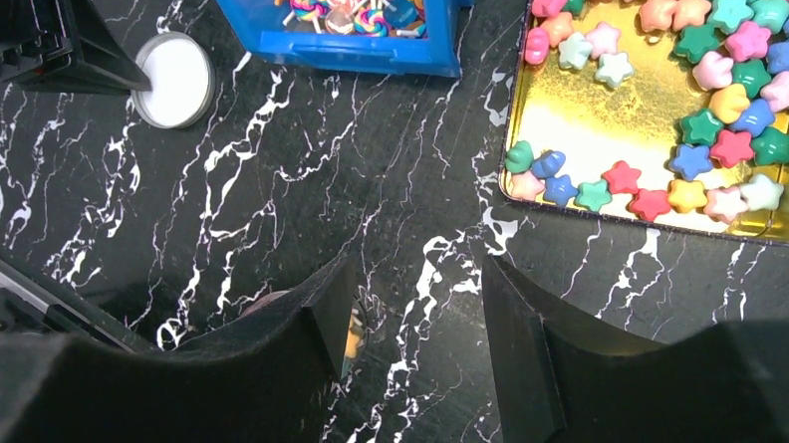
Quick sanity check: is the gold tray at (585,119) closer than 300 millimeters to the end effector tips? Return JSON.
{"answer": true}
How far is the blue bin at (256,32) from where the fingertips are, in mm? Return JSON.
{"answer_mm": 237}
